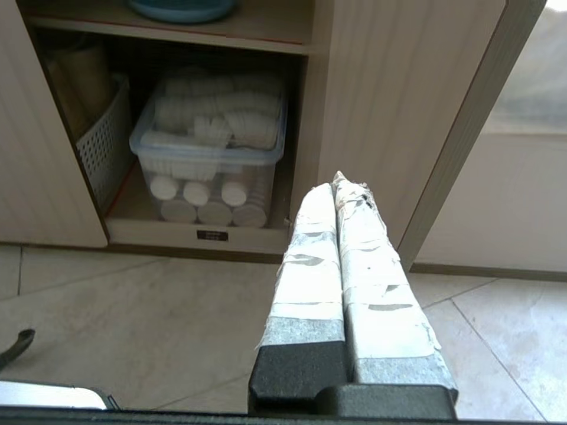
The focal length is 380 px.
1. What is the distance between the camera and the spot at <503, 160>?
roughly 68 cm
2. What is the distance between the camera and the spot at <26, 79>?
roughly 59 cm
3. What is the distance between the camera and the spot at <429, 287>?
roughly 90 cm
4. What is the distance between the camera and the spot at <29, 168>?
roughly 71 cm
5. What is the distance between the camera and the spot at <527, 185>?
roughly 72 cm
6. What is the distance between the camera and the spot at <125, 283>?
roughly 87 cm
